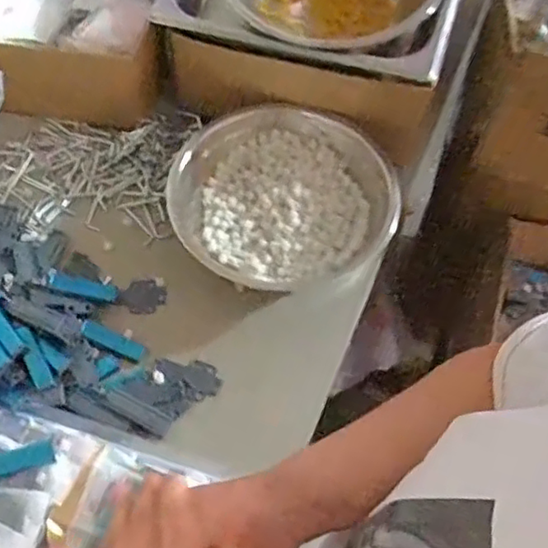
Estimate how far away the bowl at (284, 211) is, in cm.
73.9
